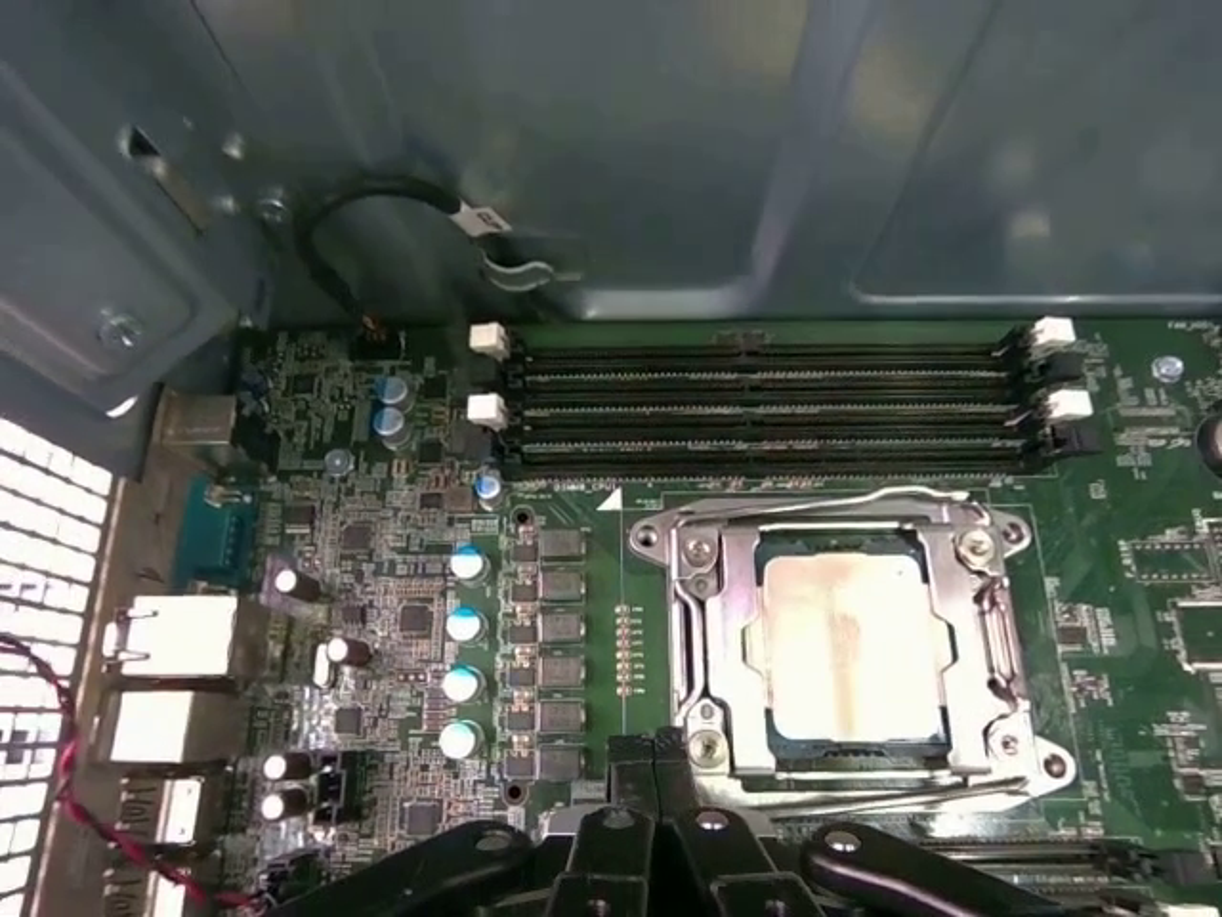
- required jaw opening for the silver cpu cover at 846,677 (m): 0.083
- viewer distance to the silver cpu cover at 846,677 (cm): 17.5
